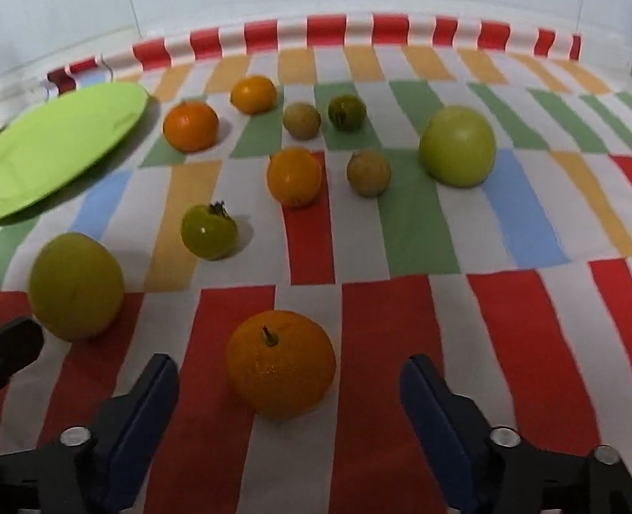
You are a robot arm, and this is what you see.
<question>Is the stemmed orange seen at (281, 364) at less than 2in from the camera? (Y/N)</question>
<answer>N</answer>
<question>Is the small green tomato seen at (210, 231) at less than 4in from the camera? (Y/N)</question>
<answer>N</answer>
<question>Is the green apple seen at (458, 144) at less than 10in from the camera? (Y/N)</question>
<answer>Y</answer>
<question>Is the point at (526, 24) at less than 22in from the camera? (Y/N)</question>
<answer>Y</answer>
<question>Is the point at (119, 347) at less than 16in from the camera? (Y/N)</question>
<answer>Y</answer>
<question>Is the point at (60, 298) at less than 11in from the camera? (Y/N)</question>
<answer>Y</answer>
